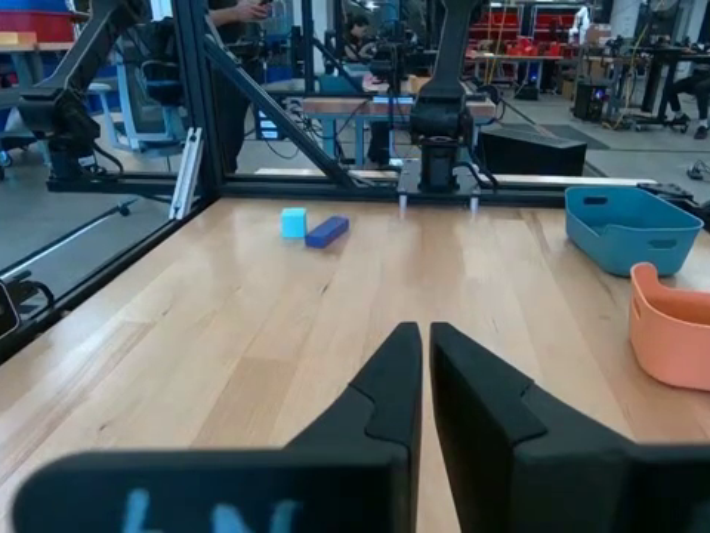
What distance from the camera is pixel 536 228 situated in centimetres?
63.3

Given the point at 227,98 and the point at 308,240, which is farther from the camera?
the point at 227,98

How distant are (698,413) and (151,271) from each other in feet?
1.696

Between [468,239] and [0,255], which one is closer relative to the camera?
[468,239]

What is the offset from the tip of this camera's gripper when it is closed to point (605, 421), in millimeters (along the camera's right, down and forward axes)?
(152, 87, 203)

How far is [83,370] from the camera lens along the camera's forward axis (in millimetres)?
372

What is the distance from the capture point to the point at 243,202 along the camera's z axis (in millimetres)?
755

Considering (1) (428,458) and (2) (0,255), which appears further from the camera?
(2) (0,255)

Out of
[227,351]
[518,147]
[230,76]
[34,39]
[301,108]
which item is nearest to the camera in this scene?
[227,351]

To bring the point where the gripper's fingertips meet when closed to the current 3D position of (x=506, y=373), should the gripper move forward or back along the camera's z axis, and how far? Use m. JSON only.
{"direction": "back", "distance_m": 0.032}

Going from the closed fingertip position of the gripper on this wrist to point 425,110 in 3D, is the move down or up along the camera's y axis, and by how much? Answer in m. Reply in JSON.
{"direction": "up", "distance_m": 0.250}

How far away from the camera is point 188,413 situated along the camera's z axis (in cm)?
32.8

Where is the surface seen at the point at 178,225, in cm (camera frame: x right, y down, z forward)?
(-23.9, -5.5, 66.2)

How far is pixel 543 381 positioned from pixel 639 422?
68 millimetres

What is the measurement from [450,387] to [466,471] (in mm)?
15

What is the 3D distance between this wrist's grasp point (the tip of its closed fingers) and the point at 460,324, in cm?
32.5

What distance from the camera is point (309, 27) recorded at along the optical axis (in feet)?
6.617

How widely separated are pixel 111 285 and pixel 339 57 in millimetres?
1824

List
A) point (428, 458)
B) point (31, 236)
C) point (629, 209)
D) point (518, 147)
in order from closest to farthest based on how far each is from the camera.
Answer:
point (428, 458), point (629, 209), point (518, 147), point (31, 236)

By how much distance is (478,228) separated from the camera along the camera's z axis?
2.088 ft

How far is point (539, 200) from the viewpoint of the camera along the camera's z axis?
710mm

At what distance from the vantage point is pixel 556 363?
0.369 m

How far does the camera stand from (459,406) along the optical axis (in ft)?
0.272

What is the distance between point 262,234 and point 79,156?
393 millimetres

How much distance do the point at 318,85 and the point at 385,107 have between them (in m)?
0.367

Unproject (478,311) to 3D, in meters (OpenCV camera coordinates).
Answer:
(0.117, 0.042, 0.443)

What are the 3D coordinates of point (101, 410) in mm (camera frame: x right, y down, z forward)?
(-170, 97, 331)
